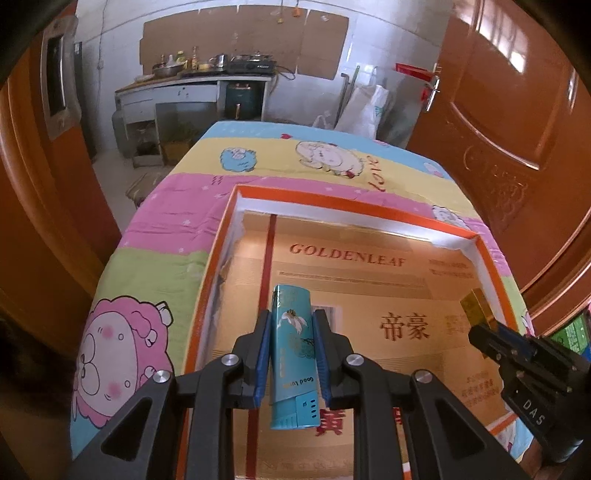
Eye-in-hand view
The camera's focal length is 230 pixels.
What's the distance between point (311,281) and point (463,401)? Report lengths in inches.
7.0
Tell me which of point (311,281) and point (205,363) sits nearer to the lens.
point (205,363)
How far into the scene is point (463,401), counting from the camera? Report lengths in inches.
4.9
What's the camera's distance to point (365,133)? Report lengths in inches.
47.6
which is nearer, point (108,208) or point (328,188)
point (108,208)
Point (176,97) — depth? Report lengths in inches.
44.2
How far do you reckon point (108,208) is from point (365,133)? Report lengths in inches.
56.0
